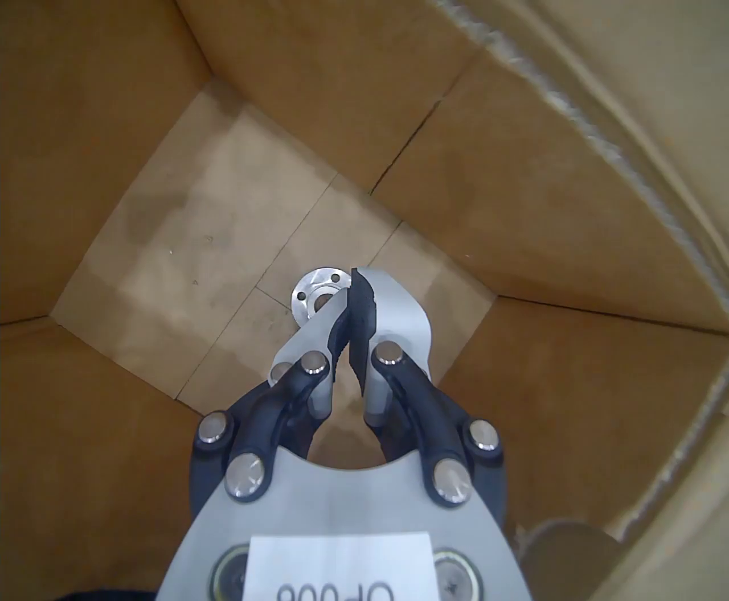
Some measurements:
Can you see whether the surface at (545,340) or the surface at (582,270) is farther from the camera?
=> the surface at (545,340)
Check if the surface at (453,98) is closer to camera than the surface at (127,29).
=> yes
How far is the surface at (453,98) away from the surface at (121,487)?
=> about 9.0 in
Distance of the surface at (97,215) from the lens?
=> about 7.2 in
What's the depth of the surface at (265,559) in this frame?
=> about 1.8 in
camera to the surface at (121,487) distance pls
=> about 5.2 in
